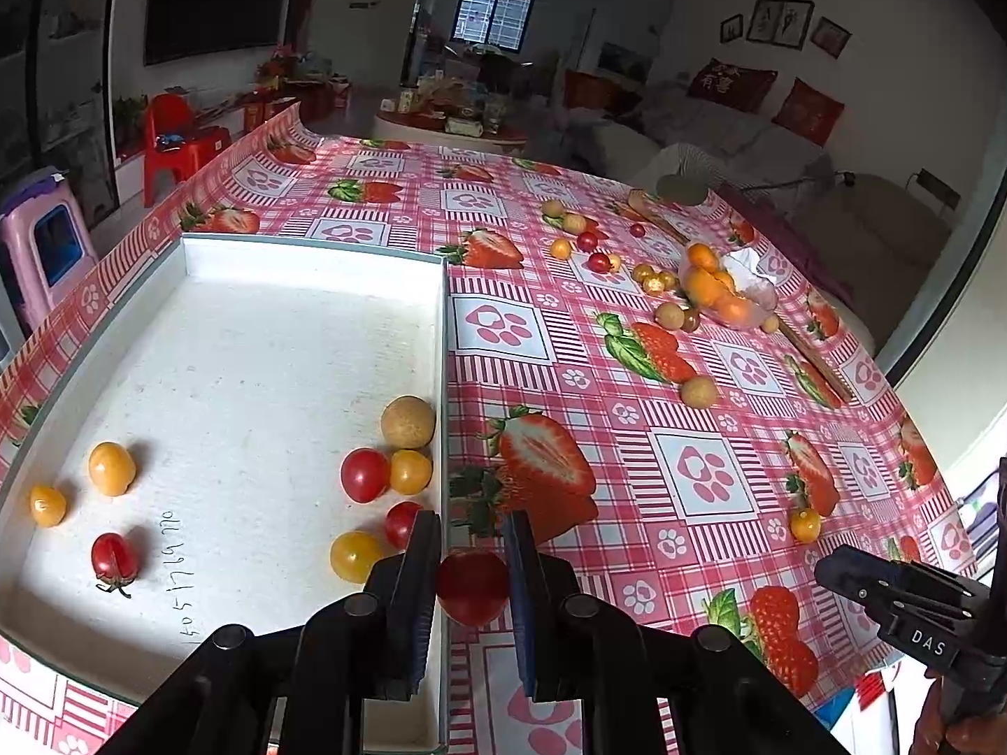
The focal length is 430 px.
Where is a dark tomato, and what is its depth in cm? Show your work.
Pixel: (400, 519)
Endpoints: (391, 544), (407, 501)
Size in pixels = sqrt((407 - 391)^2 + (544 - 501)^2) = 46 px
Real size ≈ 1.9 cm
Distance = focal length * real size / size in pixels = 430 * 1.9 / 46 = 17.8 cm
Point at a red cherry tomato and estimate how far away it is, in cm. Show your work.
Pixel: (365, 469)
Endpoints: (364, 448), (364, 502)
Size in pixels = 502 - 448 = 54 px
Real size ≈ 2.4 cm
Distance = focal length * real size / size in pixels = 430 * 2.4 / 54 = 19.1 cm
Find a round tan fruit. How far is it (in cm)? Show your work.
Pixel: (408, 421)
Endpoints: (408, 396), (408, 448)
Size in pixels = 448 - 396 = 52 px
Real size ≈ 2.6 cm
Distance = focal length * real size / size in pixels = 430 * 2.6 / 52 = 21.5 cm
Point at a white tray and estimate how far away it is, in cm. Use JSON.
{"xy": [249, 361], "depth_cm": 22.7}
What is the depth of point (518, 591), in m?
0.088
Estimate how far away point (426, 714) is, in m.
0.132
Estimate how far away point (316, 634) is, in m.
0.068
